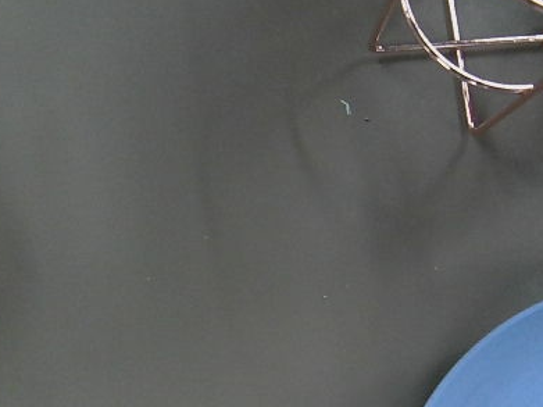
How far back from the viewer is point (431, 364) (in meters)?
0.277

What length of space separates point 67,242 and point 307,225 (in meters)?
0.103

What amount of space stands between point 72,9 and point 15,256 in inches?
4.40

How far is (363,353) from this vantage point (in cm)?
27.6

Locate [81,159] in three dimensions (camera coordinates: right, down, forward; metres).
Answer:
(-0.082, -0.019, 0.286)

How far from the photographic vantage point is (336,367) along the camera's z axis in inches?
10.81

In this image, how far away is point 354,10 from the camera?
0.306 metres

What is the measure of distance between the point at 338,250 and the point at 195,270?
0.063 m

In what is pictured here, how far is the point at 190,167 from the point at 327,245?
0.069m

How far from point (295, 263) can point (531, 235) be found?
0.110 metres

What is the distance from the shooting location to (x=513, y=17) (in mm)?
309

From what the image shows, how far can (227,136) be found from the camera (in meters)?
0.291

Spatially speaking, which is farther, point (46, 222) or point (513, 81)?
point (513, 81)

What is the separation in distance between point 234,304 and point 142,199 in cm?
6.1

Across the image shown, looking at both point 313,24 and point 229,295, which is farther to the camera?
point 313,24

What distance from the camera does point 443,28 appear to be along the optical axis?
306 millimetres

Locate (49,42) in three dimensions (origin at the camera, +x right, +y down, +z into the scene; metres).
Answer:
(-0.097, -0.070, 0.295)

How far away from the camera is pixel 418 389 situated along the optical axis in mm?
274

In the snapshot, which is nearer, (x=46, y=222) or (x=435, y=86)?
(x=46, y=222)

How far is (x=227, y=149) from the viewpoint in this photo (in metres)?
0.290

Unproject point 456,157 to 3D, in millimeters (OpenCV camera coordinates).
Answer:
(85, -21, 295)
